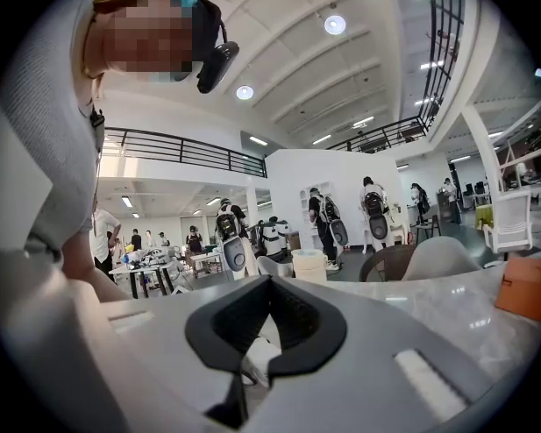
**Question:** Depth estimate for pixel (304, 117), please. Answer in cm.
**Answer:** It's roughly 545.0 cm from the lens.

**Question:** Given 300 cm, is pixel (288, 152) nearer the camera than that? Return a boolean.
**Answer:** false

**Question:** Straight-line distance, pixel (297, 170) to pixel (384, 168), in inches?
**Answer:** That's roughly 93.1 in.

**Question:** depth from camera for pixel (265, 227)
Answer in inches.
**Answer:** 130.3 in or so.

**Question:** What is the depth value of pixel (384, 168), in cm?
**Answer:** About 243.1 cm.

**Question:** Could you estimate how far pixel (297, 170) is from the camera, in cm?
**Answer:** Somewhere near 384.4 cm.

